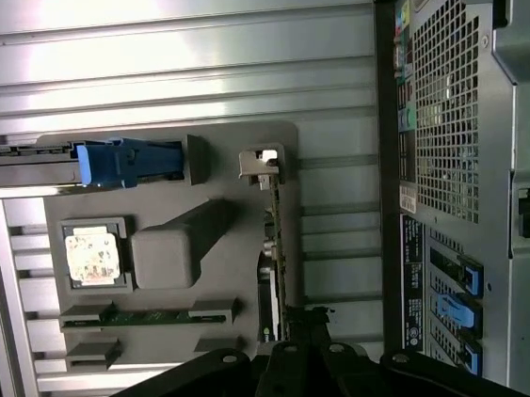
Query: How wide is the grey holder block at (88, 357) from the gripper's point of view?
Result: Just about 0.03 m.
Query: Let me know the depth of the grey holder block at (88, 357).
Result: The depth is 0.31 m.
